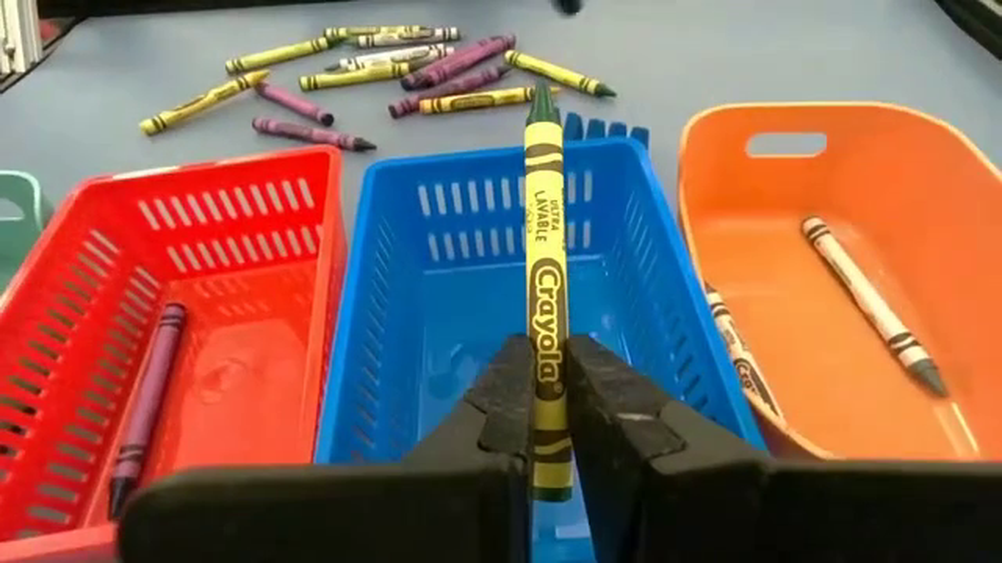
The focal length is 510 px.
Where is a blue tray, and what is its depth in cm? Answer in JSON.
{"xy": [468, 235], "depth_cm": 23.0}
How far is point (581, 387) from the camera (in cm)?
8.7
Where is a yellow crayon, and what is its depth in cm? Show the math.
Location: (542, 249)
Edge pixels: (543, 83), (551, 501)
Apparent size = √((551 − 543)² + (501 − 83)²) = 418 px
Actual size ≈ 9.3 cm
Depth = focal length × actual size ÷ apparent size = 510 × 9.3 ÷ 418 = 11.3 cm
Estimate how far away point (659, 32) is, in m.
0.383
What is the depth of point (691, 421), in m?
0.068
